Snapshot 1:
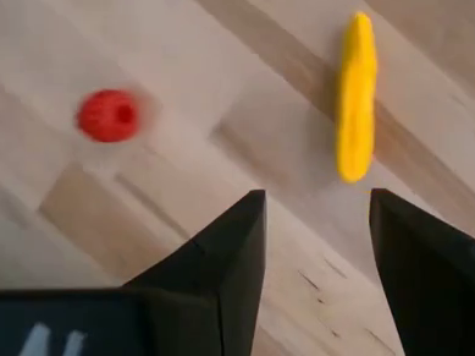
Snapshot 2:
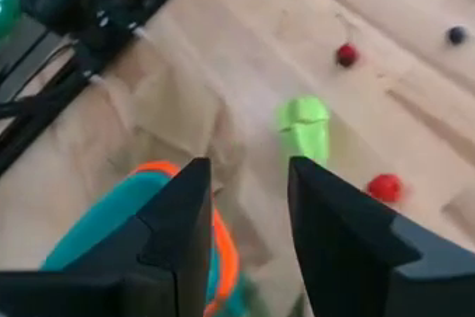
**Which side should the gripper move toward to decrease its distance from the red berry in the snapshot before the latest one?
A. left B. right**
A. left

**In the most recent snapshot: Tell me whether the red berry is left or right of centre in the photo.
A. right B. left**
A. right

